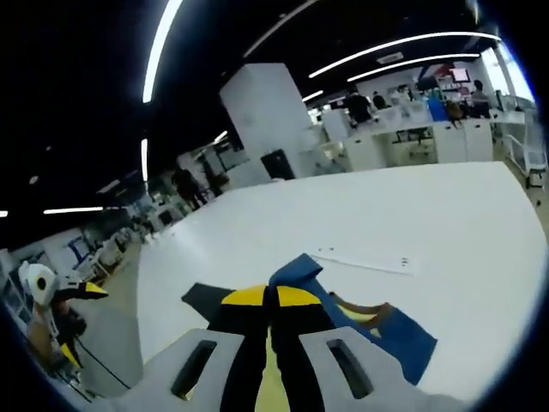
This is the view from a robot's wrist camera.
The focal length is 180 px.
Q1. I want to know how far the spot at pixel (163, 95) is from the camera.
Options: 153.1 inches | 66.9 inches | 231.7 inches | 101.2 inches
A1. 101.2 inches

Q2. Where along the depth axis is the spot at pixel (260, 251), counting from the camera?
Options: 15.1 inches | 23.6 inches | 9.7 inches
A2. 23.6 inches

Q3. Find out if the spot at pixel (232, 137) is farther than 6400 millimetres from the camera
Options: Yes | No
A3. No

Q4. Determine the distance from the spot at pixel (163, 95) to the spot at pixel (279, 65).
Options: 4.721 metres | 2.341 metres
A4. 2.341 metres

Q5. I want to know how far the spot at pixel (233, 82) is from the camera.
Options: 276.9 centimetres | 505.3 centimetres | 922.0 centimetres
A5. 276.9 centimetres

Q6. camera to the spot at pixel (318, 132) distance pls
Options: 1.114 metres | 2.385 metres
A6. 2.385 metres

